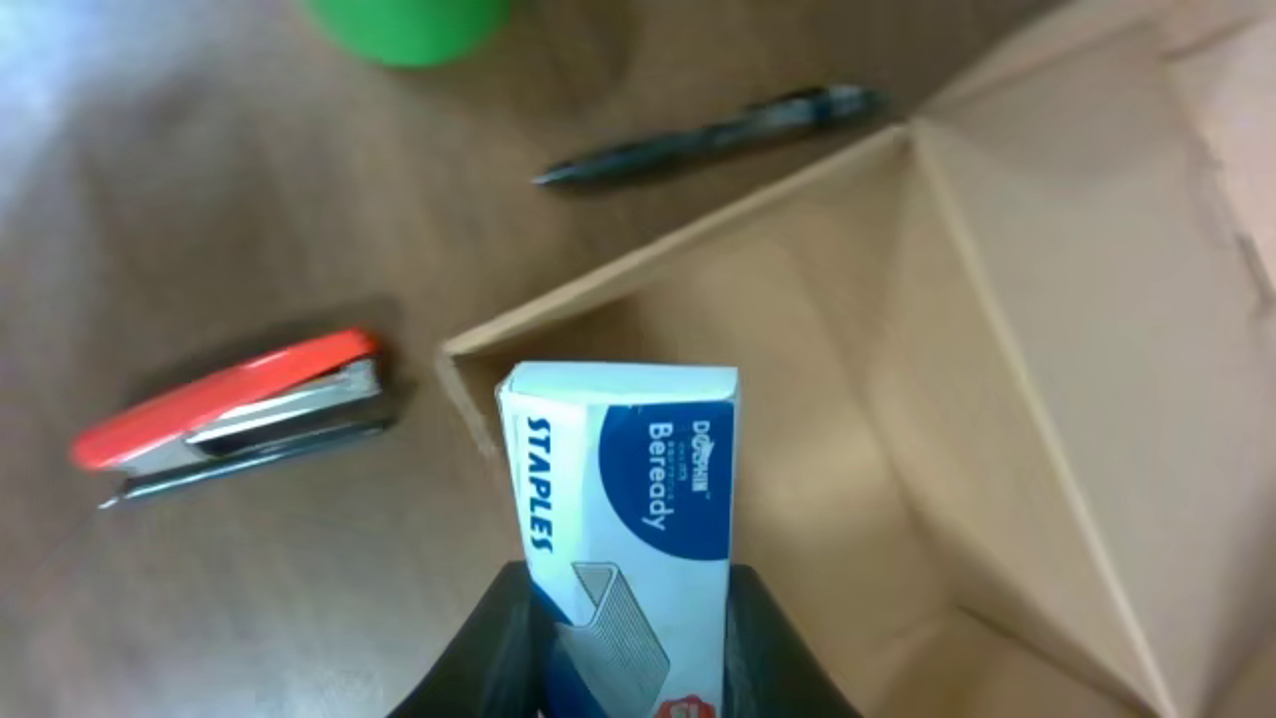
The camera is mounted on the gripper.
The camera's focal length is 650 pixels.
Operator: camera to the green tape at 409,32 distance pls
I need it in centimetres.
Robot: roughly 23 cm
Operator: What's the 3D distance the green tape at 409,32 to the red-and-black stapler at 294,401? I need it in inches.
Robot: roughly 6 in
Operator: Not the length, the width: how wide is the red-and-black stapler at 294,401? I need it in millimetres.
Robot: roughly 37 mm
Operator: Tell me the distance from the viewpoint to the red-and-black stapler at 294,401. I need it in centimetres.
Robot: roughly 23 cm
